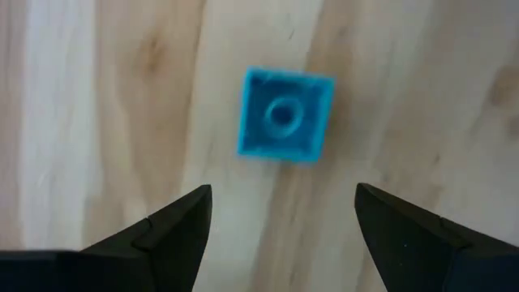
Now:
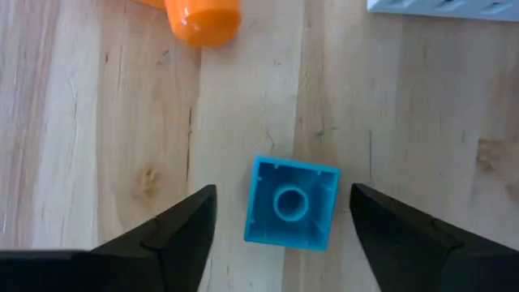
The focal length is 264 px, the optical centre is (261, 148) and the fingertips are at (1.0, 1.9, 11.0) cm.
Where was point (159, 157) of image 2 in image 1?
[166, 27]
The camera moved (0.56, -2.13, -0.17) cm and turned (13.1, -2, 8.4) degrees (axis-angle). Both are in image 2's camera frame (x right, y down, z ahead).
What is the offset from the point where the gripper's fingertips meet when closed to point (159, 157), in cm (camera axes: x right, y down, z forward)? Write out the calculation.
Match in image 1: (166, 27)
Lens distortion: small
With the camera's turn undone = (166, 27) rotated by (-13.1, 2, -8.4) degrees = (171, 108)
Shift in y = 108 − 157 = -49 px
Pixels from centre = 108 − 148 = -40 px
Depth = (focal length × move down − pixels from centre × move ahead) / shift = (264 × (-2.13) − (-40) × (-0.17)) / (-49) = (-562.32 − 6.8) / (-49) = -569.12 / (-49) = 11.6 cm
Right of the camera = (x − centre x) × depth / focal length = (159 − 261) × 11.6 / 264 = -4.5 cm
Down from the camera = (y − centre y) × depth / focal length = (157 − 148) × 11.6 / 264 = 0.4 cm
From the fingertips = (right, down, depth) − fingertips = (-4.5, 0.4, 11.6) − (1.0, 1.9, 11.0) = (-5.5, -1.5, 0.6) cm
Between the fingers? no
